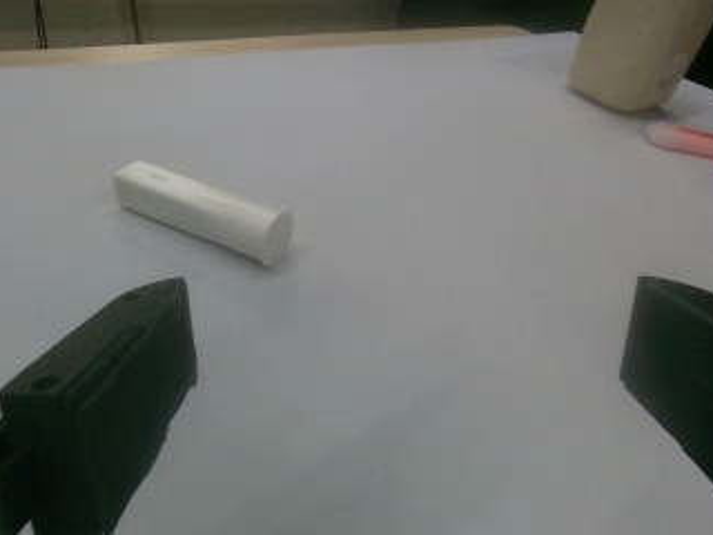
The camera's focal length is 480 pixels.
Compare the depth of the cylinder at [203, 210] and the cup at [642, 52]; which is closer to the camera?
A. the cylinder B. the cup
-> A
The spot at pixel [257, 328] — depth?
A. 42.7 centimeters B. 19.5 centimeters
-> B
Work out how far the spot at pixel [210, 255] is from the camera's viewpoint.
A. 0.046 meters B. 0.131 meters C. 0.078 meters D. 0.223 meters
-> D
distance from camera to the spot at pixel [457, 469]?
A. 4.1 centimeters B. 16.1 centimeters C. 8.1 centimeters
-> B
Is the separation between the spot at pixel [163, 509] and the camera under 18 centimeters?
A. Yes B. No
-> A
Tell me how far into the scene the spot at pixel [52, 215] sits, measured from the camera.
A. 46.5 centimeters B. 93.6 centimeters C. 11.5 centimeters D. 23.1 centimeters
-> D
